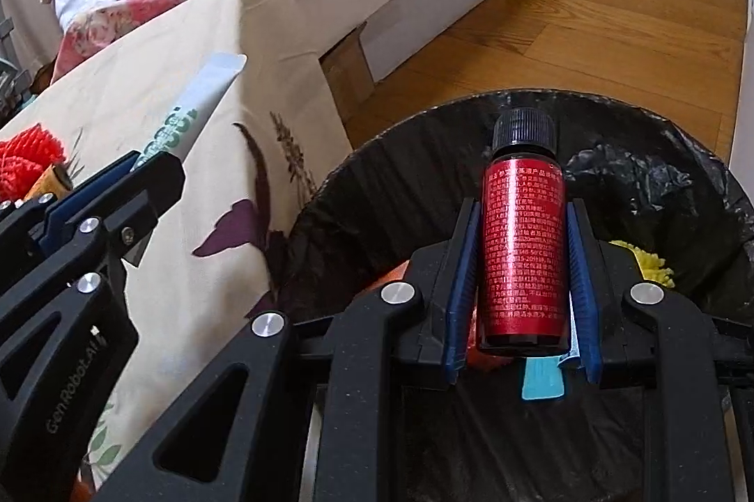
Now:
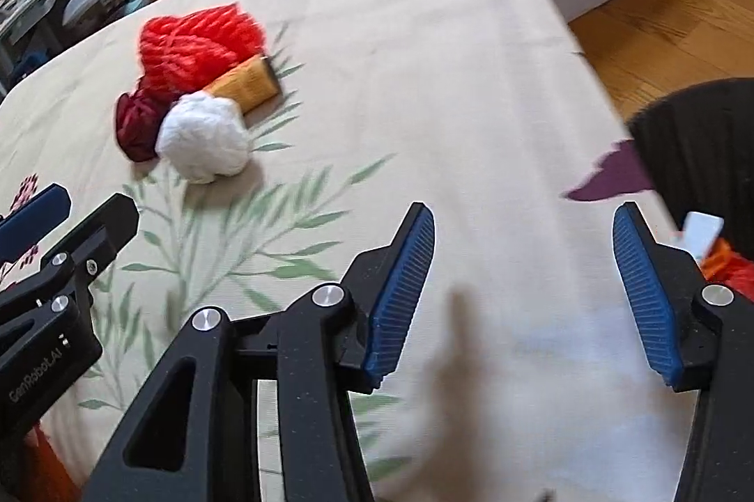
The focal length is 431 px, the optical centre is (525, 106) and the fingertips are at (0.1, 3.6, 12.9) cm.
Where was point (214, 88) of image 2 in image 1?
[29, 196]
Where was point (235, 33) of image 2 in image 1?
[39, 149]
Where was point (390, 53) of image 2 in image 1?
[129, 147]
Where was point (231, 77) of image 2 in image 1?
[37, 186]
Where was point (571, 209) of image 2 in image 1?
[196, 264]
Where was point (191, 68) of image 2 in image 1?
[14, 182]
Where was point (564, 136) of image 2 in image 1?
[202, 202]
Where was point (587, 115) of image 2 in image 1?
[222, 181]
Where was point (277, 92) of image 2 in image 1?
[68, 192]
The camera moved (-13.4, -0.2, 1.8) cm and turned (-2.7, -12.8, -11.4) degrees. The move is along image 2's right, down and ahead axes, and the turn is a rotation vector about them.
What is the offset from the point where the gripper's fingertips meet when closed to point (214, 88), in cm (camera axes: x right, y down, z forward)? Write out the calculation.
Match in image 1: (29, 196)
Lens distortion: too large to triangulate
Estimated depth ≈ 17.6 cm
Right of the camera ≈ -15.7 cm
Down from the camera ≈ -0.9 cm
From the fingertips = (right, down, depth) - fingertips = (-15.7, -0.9, 17.6) - (0.1, 3.6, 12.9) = (-15.8, -4.5, 4.7) cm
If I closed now, would that point be between the fingertips? no
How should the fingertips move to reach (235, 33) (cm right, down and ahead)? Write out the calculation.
Match in image 1: (39, 149)
Lens distortion: too large to triangulate
Estimated depth ≈ 19.8 cm
Right of the camera ≈ -16.2 cm
Down from the camera ≈ -4.1 cm
From the fingertips = (right, down, depth) - fingertips = (-16.2, -4.1, 19.8) - (0.1, 3.6, 12.9) = (-16.3, -7.7, 6.9) cm
If I closed now, would that point be between the fingertips? no
